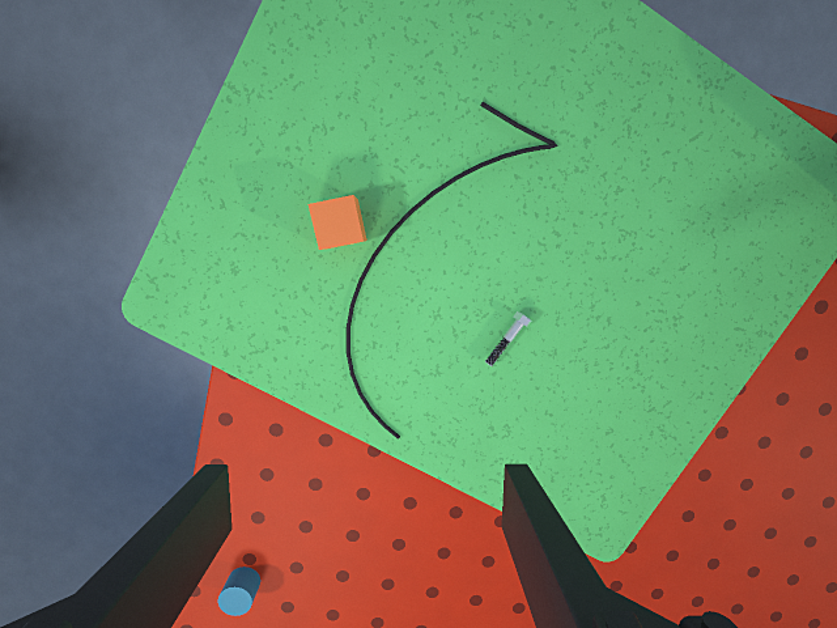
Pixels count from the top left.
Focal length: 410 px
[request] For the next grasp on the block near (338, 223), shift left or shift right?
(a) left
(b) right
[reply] (a)
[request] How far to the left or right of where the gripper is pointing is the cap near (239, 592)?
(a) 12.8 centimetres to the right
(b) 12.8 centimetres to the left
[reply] (b)
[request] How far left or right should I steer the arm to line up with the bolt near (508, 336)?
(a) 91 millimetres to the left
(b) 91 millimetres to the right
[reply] (b)
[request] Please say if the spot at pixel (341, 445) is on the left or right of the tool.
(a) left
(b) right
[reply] (a)
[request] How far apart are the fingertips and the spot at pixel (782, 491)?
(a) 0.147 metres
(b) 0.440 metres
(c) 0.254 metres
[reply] (b)
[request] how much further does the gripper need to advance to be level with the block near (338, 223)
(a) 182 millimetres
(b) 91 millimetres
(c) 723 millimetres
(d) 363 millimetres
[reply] (a)
